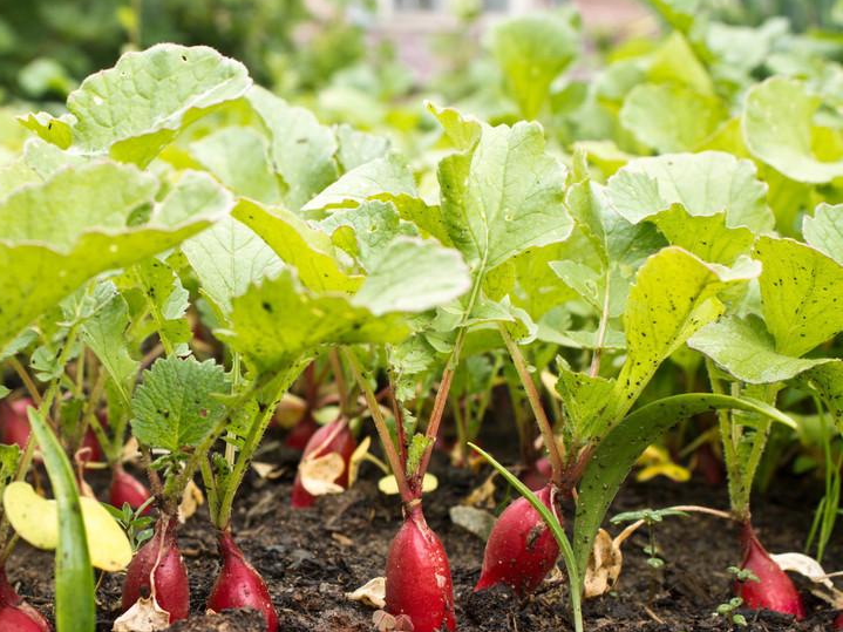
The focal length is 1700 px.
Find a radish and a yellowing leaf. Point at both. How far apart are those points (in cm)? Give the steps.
Radish: at (420, 577), depth ≈ 51.9 cm
Yellowing leaf: at (47, 525), depth ≈ 46.3 cm
Offset in the image plane ≈ 10.9 cm
Depth offset = 51.9 - 46.3 = 5.6 cm
Total distance = √(offset in the image plane² + depth offset²) = √(10.9² + 5.6²) = 12.3 cm
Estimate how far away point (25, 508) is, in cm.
46.4
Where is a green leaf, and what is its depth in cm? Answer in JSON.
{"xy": [68, 572], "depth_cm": 45.4}
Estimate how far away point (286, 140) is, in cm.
64.7
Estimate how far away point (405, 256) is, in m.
0.448
